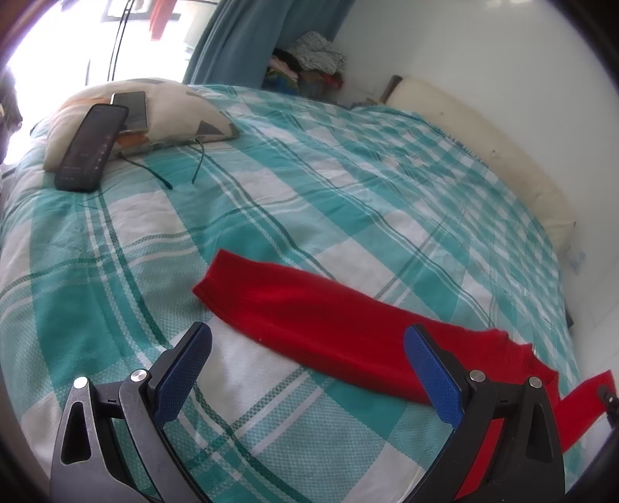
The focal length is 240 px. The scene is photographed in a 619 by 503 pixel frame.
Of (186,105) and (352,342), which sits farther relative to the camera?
(186,105)

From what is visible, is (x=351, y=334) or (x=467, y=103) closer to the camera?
(x=351, y=334)

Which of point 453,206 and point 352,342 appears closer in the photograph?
point 352,342

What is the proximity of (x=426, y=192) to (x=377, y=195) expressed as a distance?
305 mm

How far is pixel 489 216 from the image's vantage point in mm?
863

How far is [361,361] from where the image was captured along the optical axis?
0.181 meters

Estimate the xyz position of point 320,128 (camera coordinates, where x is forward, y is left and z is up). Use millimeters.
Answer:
(601, -40, 362)

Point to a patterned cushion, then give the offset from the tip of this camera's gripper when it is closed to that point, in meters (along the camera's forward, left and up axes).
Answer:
(163, 112), offset (0.172, 0.247, 0.285)

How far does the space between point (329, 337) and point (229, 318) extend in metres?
0.083

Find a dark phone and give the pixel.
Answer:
(91, 147)

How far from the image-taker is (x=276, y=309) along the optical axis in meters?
0.195

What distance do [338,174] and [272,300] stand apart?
1.013ft

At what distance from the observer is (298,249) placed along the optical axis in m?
0.254

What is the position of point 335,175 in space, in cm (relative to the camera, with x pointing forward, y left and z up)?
(41.8, -5.4, 15.0)

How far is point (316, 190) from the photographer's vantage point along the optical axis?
35.3 centimetres

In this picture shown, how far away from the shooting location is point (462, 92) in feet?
3.614

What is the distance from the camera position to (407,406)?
0.544ft

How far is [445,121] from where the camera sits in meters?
1.156

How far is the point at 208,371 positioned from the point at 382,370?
0.447 ft
